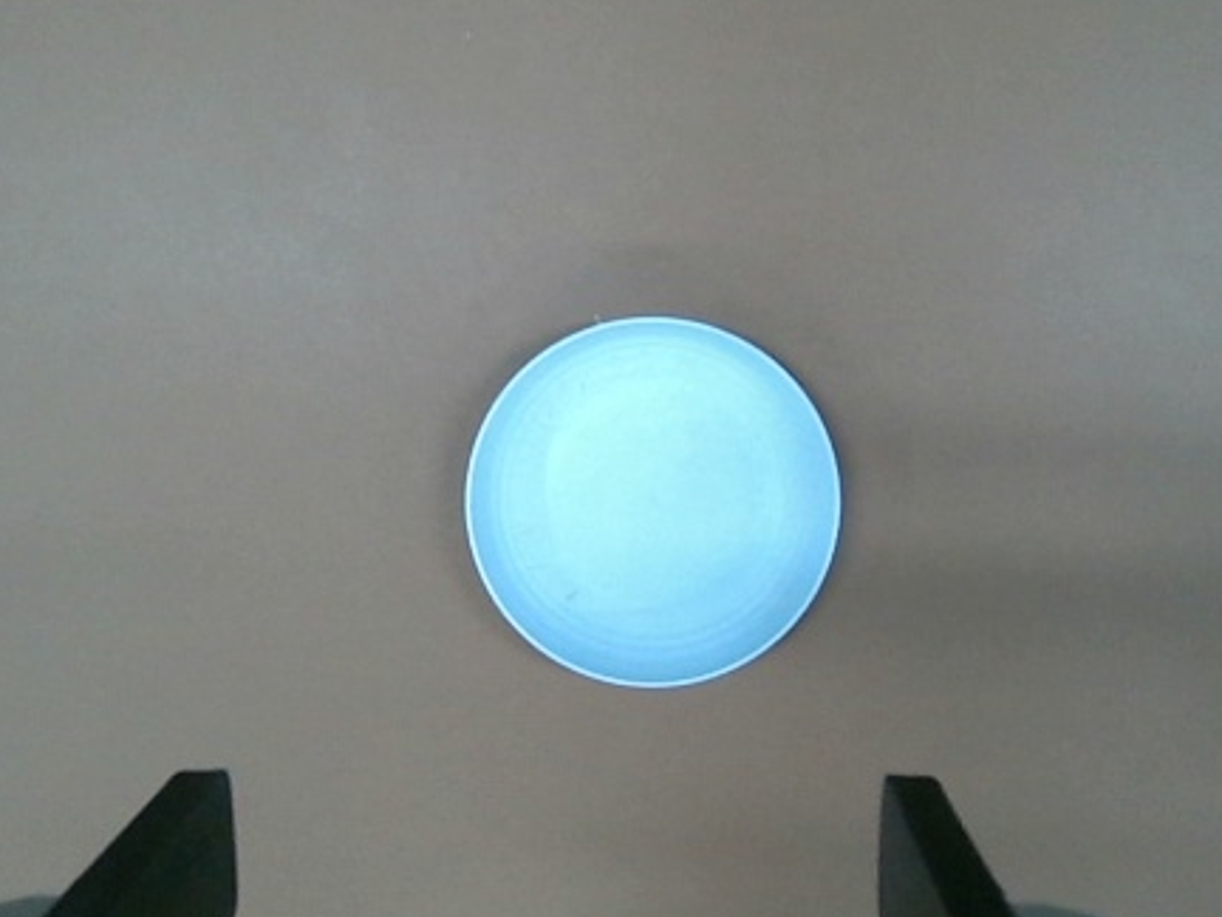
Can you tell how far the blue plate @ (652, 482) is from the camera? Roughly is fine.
Looks like 24 inches.

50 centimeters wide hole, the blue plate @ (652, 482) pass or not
Yes

